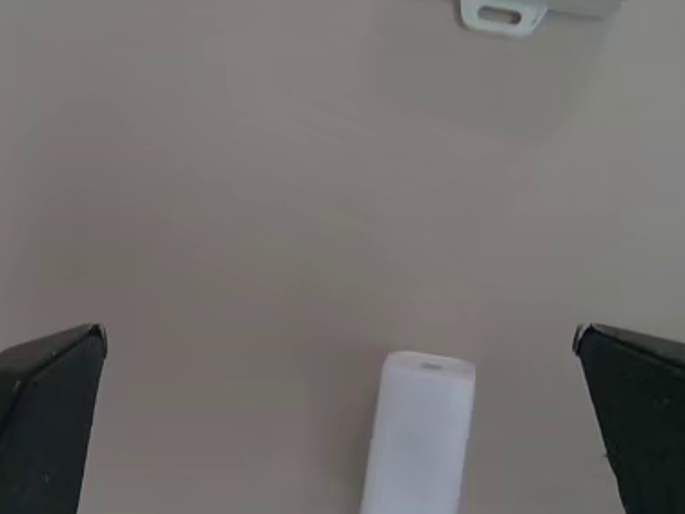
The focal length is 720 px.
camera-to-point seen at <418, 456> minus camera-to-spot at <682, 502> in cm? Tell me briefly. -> Around 9.7 cm deeper.
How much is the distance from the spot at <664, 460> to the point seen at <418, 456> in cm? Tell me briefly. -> I get 9.8 cm.
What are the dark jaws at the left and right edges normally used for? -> Gripping and picking up objects.
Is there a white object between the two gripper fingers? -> Yes, there is.
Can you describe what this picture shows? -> A dark two-fingered gripper is over a plain beige-grey surface, with a white block-shaped object between its fingers and part of another pale object with a slotted tab at the top edge.
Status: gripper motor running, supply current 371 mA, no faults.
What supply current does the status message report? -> 371 mA
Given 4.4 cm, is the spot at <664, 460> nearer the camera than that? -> No.
